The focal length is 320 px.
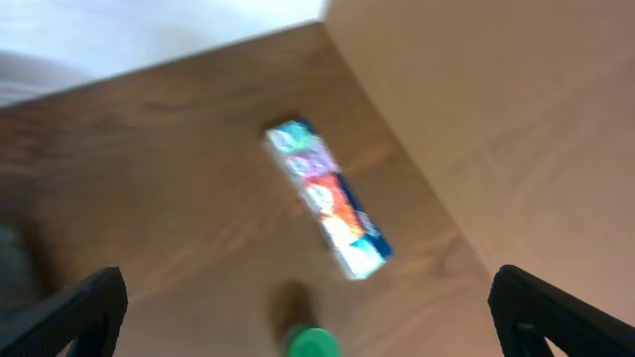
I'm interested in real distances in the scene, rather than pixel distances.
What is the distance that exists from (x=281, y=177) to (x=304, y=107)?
15.0 cm

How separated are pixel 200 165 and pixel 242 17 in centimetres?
28.1

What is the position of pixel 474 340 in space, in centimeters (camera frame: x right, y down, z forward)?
(27.1, 27.7, 54.0)

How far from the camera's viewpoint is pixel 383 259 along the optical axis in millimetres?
490

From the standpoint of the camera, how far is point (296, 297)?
1.609ft

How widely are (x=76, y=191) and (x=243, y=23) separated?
396 millimetres

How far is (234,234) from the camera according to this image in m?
0.500

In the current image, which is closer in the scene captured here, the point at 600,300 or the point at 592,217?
the point at 592,217

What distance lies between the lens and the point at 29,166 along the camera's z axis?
0.460 meters

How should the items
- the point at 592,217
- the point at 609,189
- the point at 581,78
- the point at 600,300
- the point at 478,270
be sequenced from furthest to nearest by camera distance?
the point at 478,270
the point at 600,300
the point at 592,217
the point at 609,189
the point at 581,78

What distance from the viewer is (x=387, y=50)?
1.878ft

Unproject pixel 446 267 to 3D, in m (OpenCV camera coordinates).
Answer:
(0.237, 0.161, 0.574)

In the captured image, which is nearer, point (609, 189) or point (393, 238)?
point (609, 189)

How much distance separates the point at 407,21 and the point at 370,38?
0.301 ft

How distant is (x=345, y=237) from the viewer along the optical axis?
1.593ft

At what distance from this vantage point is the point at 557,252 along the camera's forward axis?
46.9 centimetres

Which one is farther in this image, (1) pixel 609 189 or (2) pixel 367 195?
(2) pixel 367 195

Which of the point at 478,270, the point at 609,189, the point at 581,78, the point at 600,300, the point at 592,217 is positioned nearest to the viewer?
the point at 581,78

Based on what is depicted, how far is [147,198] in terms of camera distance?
48.6 cm

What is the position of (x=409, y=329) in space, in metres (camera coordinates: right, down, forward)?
(0.153, 0.247, 0.518)

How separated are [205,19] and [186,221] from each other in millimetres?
337

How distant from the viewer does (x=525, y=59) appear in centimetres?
39.7

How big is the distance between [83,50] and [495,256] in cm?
74.2
